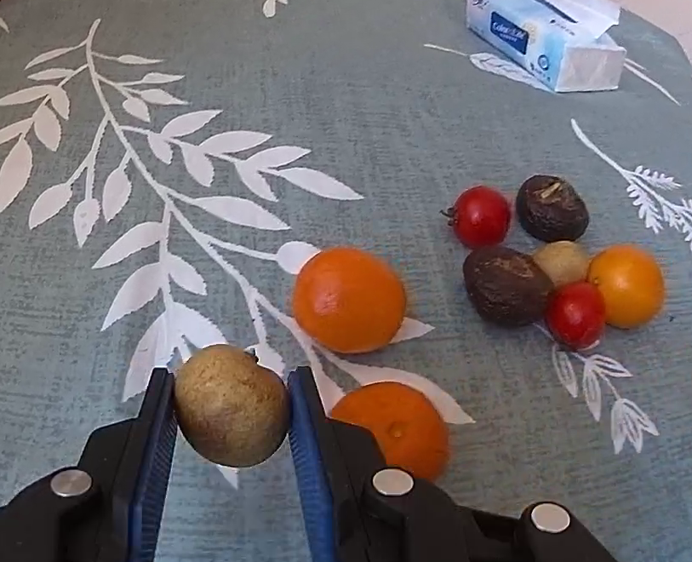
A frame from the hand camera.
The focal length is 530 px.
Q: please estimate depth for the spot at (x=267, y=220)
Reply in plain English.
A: The camera is 23.4 centimeters from the spot at (x=267, y=220).
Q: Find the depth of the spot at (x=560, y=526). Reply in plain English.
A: 7.2 centimeters or so.
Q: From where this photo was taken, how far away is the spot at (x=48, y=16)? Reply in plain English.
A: About 34.4 centimeters.
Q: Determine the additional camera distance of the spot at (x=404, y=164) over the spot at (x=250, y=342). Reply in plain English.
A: About 8.8 centimeters further away.
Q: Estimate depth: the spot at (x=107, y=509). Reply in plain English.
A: 7.1 centimeters or so.
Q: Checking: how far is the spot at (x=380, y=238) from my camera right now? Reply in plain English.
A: The spot at (x=380, y=238) sits about 23.9 centimeters away.
